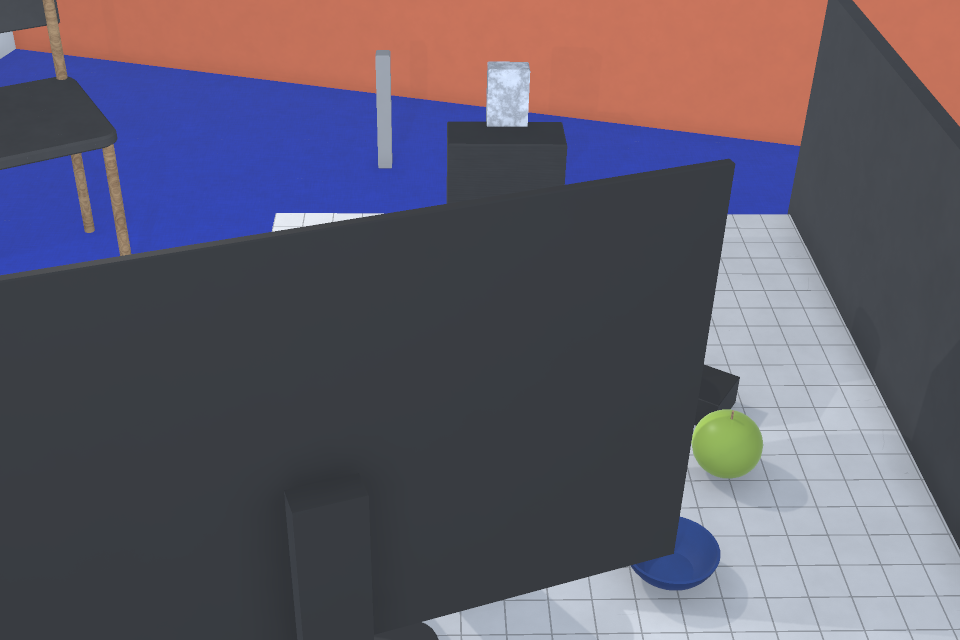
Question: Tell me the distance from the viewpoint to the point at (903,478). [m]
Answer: 1.30

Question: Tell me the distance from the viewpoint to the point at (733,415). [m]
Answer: 1.27

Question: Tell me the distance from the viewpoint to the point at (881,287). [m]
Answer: 1.43

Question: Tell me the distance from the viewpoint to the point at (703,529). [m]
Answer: 1.19

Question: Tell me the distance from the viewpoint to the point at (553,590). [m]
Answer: 1.16

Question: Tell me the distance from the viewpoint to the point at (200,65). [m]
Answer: 4.37

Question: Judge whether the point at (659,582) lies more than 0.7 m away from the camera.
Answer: Yes

